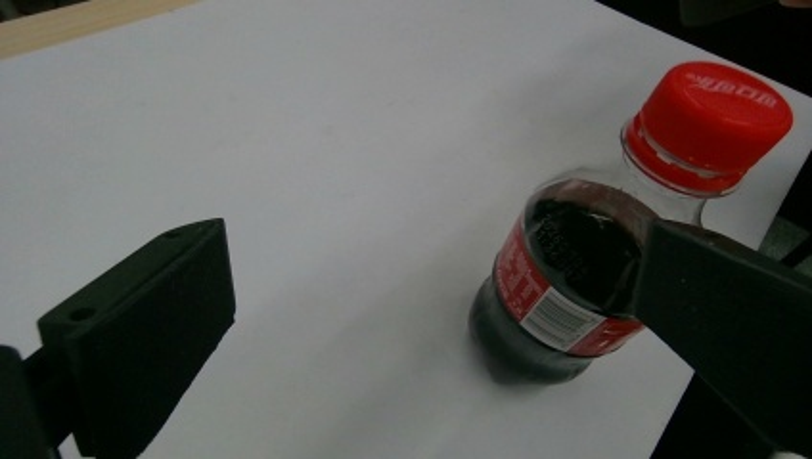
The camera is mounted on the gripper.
(1) Is a left pan the correct fix for the bottle located at <550, 318> being off-centre?
Solution: No.
(2) Which of the bottle located at <550, 318> or the red cap located at <711, 121> would a wiper moving downward from the image's top border reach sooner?
Solution: The red cap.
(3) If the bottle located at <550, 318> were exchanged with the red cap located at <711, 121>, would the bottle located at <550, 318> have to travel leftward in the camera's view?
Solution: No.
